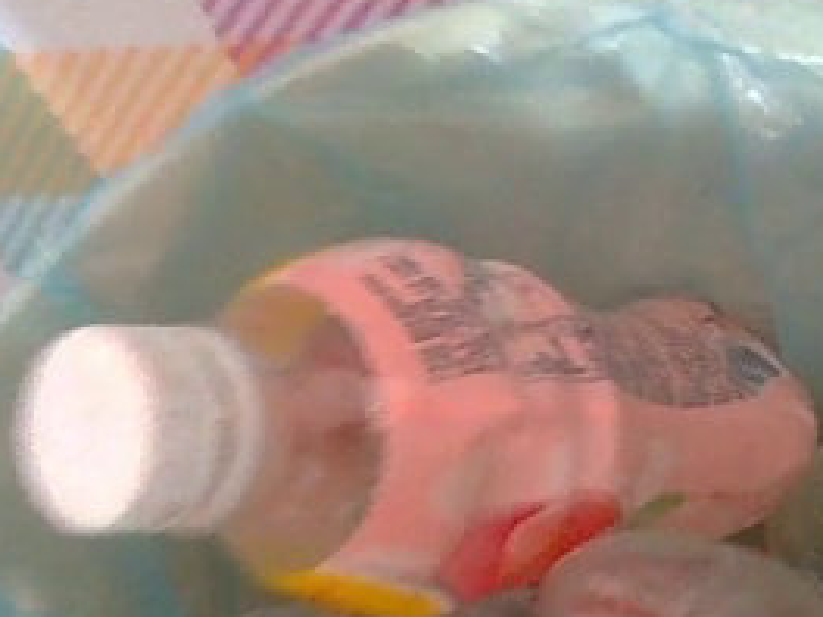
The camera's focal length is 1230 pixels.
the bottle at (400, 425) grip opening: 6 centimetres
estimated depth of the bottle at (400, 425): 20 centimetres
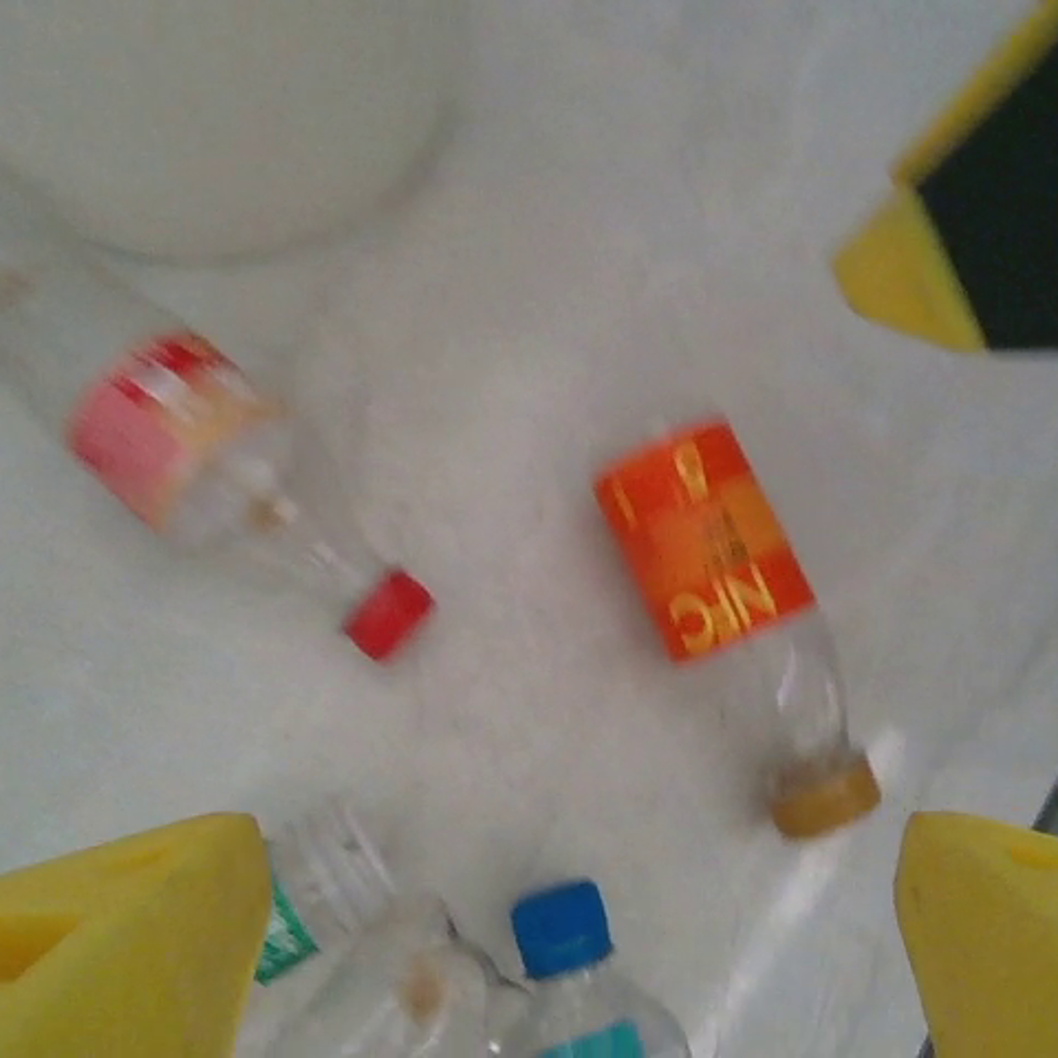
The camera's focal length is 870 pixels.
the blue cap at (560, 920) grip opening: 3 centimetres
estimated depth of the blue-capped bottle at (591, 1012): 28 centimetres
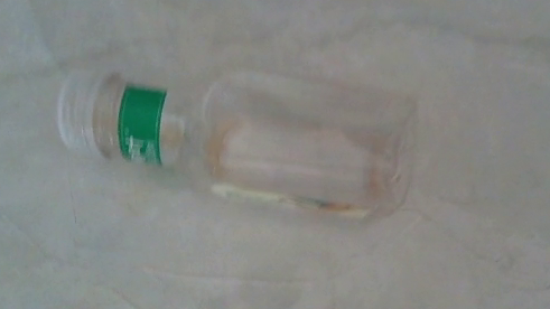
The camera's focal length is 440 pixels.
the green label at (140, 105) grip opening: 2 centimetres
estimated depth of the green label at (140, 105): 19 centimetres
